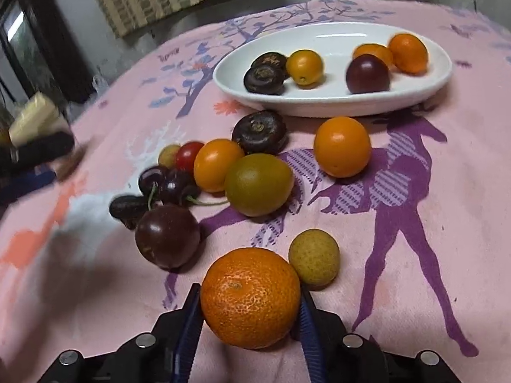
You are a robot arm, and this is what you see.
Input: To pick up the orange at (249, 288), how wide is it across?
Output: It measures about 1.6 in.
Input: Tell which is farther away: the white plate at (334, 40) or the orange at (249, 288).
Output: The white plate, it's more distant.
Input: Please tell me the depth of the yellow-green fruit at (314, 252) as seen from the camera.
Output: The yellow-green fruit at (314, 252) sits about 4.6 in away.
